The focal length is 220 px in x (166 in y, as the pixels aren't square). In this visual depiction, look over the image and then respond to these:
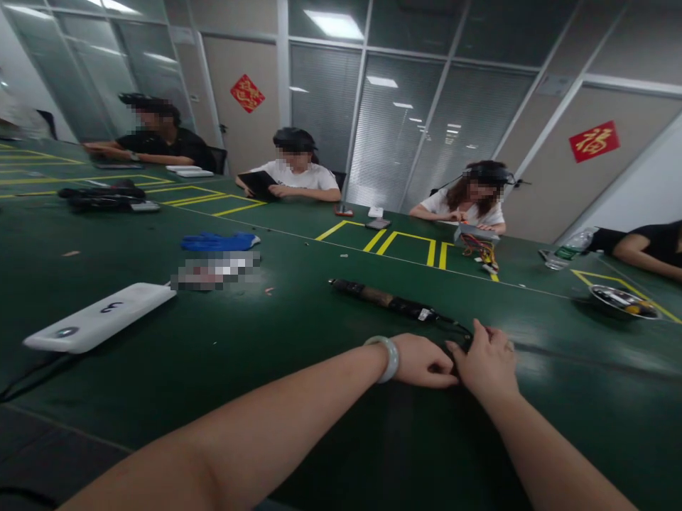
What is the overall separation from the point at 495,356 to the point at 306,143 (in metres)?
1.422

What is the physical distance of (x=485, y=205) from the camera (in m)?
1.089

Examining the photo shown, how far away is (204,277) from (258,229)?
32.7 cm

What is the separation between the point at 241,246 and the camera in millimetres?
664

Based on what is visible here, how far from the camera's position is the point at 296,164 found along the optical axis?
4.158ft

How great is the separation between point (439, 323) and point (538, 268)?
0.705 m

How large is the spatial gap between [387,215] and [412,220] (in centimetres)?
14.0

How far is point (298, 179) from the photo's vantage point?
1.372 m

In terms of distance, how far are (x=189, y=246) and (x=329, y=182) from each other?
2.905ft

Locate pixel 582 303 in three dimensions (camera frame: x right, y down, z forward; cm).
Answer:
(71.8, 19.4, 53.4)

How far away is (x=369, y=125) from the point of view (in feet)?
8.880

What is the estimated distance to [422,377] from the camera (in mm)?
289

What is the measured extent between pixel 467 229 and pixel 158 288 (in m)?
0.965

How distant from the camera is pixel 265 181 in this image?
3.797ft

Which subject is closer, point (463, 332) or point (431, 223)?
point (463, 332)

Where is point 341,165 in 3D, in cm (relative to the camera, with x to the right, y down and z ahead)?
(6.5, -317.9, 591.2)

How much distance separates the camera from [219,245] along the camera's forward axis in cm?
64.5

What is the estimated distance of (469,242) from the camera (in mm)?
742

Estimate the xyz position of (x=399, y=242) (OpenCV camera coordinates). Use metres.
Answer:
(0.221, -0.062, 0.799)
